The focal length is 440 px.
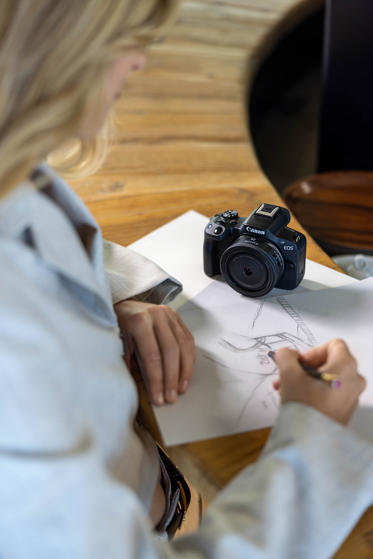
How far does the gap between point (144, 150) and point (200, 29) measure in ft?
2.03

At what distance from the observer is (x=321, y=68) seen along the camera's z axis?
6.28 feet

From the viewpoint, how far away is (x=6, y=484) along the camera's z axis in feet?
0.92

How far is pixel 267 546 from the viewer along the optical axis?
12.5 inches

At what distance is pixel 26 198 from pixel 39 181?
74 millimetres

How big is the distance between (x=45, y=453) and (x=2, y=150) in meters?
0.22

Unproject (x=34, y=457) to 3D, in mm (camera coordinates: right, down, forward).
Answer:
(-95, 111, 274)

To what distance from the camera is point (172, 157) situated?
3.11 ft

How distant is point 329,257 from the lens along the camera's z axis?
0.67 metres

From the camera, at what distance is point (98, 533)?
11.2 inches

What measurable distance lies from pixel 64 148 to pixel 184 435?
342 millimetres

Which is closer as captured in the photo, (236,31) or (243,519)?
(243,519)

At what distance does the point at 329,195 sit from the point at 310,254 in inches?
19.9

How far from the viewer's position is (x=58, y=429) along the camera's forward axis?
0.28 meters

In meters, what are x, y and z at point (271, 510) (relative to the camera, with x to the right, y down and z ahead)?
(0.06, 0.18, 0.33)

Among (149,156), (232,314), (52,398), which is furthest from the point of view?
(149,156)

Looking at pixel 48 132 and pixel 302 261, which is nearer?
pixel 48 132

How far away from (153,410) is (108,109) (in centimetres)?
29

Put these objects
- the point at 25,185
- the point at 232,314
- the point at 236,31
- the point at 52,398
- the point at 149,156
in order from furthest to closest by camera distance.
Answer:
the point at 236,31 > the point at 149,156 > the point at 232,314 > the point at 25,185 > the point at 52,398

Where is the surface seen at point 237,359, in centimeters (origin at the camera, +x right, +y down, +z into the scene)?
(6, 9, 49)

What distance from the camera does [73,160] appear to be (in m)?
0.55

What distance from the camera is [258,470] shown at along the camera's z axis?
1.16 ft

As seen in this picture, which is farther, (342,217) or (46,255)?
(342,217)
